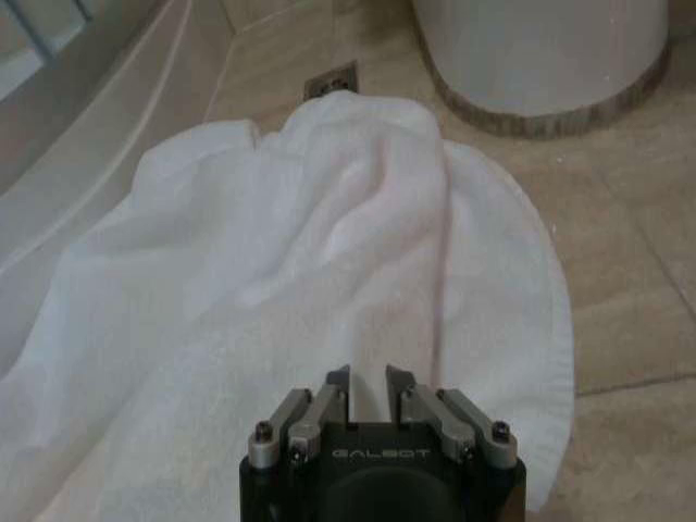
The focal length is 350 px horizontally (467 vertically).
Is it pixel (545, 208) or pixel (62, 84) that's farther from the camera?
pixel (62, 84)
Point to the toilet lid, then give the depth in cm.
Not in the image.
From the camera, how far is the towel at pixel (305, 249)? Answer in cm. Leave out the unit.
32.8
